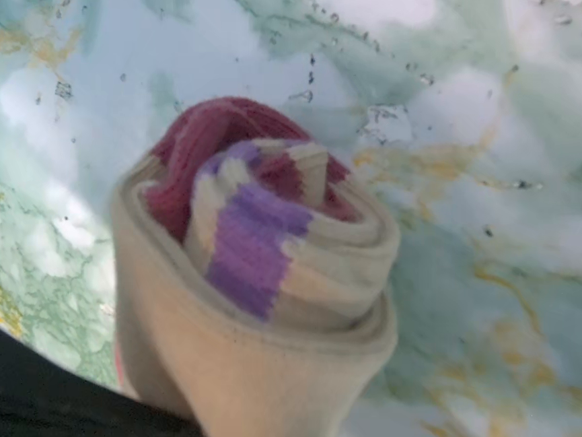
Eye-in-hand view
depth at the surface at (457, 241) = 4.1 in
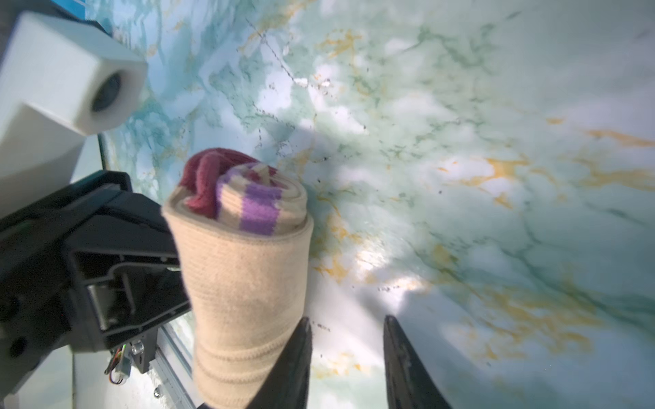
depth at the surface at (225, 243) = 3.2 in
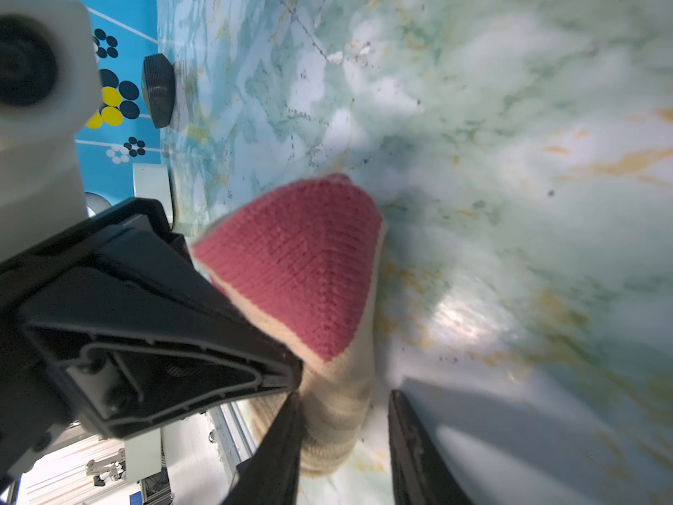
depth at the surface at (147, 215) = 5.5 in
